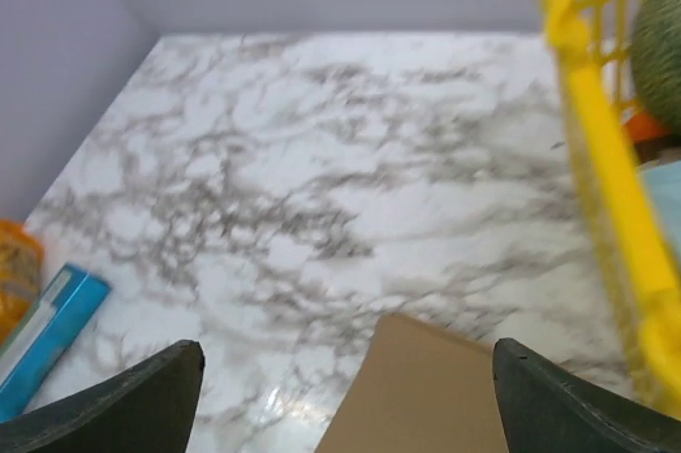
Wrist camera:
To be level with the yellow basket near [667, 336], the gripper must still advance 0.009m.
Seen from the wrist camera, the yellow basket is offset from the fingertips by 0.102m right.
